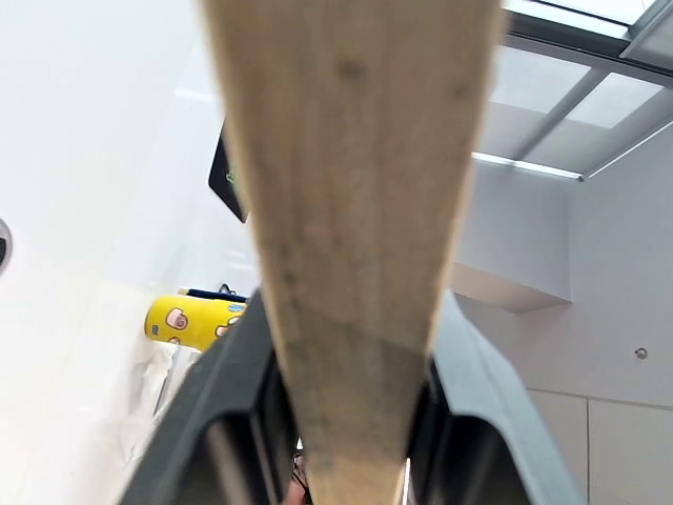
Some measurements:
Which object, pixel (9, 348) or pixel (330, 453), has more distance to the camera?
I'd go with pixel (9, 348).
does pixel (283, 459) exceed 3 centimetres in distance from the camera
Yes
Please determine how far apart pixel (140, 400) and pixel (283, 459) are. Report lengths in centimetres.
It comes to 53.8 centimetres.
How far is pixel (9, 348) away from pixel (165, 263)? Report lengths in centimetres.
My estimate is 24.5 centimetres.
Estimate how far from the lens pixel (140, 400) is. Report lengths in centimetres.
48.7 centimetres, roughly.
